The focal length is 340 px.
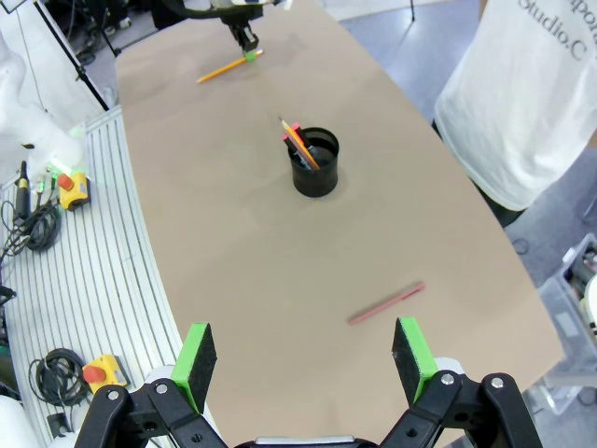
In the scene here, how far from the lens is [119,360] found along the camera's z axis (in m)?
0.654

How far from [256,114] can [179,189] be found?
0.223 metres

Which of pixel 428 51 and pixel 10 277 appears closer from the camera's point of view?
pixel 10 277

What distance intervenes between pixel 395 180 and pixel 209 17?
0.502m

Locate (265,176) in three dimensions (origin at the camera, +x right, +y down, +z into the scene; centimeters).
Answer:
(-6.2, -10.3, 62.8)

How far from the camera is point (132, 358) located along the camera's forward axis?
0.655 m

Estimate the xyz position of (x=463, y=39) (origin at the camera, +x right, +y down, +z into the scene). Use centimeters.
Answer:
(121.4, -141.8, 201.7)

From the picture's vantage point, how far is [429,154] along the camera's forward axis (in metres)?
0.617

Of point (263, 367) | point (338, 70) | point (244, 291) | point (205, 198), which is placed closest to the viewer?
point (263, 367)

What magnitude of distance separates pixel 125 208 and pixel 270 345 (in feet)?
1.745

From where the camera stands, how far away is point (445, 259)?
1.788 ft

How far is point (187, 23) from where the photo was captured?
2.738ft

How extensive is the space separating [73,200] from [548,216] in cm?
210.2

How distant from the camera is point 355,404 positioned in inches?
18.73

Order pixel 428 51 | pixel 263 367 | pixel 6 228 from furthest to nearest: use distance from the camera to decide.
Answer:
1. pixel 428 51
2. pixel 6 228
3. pixel 263 367

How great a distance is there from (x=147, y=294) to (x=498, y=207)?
0.853 metres

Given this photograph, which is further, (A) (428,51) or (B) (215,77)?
(A) (428,51)

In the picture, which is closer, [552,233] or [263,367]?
[263,367]

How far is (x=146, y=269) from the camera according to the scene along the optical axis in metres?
0.723

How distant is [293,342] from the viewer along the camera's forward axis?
51.9 centimetres

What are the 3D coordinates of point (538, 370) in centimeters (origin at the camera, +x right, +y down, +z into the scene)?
(42.4, 24.4, 45.6)

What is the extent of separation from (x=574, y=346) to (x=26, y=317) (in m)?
2.182

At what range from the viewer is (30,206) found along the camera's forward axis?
0.810 meters
